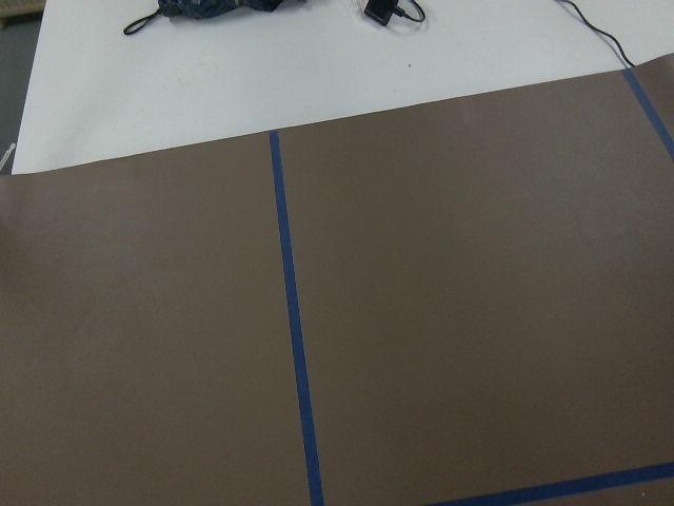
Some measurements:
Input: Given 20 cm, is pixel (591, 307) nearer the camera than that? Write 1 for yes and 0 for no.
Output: 0
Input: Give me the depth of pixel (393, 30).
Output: Roughly 74.8 cm.
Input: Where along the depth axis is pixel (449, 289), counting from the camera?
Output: Roughly 44.8 cm.
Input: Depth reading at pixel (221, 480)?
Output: Roughly 39.5 cm.
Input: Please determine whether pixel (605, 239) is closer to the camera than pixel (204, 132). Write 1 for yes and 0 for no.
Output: 1
